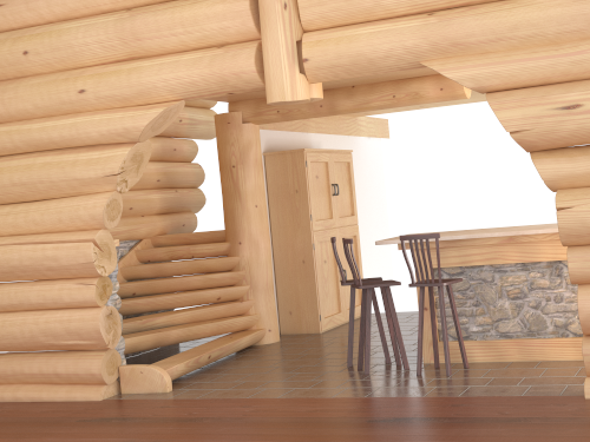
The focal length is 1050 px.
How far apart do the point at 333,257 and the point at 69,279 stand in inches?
193

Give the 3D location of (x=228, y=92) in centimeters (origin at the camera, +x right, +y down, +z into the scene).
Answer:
(-60, -117, 946)

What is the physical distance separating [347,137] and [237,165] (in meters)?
4.24

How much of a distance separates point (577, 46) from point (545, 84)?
39 centimetres

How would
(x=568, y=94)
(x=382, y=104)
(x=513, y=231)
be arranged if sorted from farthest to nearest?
(x=382, y=104), (x=513, y=231), (x=568, y=94)

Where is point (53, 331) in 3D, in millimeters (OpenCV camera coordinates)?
(-2337, 1074, 10116)

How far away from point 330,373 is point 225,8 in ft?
12.2

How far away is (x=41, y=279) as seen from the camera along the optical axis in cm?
1036

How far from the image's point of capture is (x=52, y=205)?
1024cm

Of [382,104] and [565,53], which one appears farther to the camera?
[382,104]

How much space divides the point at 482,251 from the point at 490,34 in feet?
8.37

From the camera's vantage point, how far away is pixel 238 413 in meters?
8.77

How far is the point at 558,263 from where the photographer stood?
9.97 meters

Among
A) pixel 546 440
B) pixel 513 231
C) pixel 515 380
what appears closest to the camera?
pixel 546 440

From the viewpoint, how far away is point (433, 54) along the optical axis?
28.3 ft

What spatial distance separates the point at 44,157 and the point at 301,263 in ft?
14.5

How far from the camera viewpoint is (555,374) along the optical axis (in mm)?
9274

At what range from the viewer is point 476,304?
1031 cm

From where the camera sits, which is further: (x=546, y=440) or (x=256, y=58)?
(x=256, y=58)

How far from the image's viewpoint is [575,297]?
9918 millimetres

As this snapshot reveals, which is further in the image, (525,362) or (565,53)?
(525,362)

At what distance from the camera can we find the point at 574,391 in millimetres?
8439

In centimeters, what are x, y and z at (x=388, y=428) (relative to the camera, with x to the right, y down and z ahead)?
(69, 152, 771)
